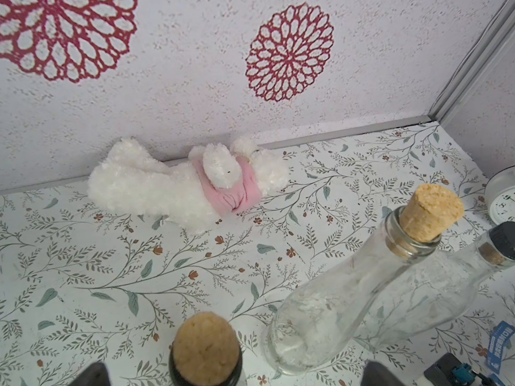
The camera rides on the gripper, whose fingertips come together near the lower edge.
- Quick check: fingertips to the cork seen at [433, 209], along the approach axis, how far?
- 0.060 metres
- Q: lateral offset of the cork seen at [433, 209] from the end effector's fingertips.
- 0.091 metres to the right
- Does the extended centerline of the gripper come within 0.04 metres of the white plush toy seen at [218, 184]?
- no
- Teleop question: on the wrist feed, do I drive up or down to aim at the cork seen at [433, 209]?
- up
- What is the depth value of the white plush toy?
- 0.403 metres
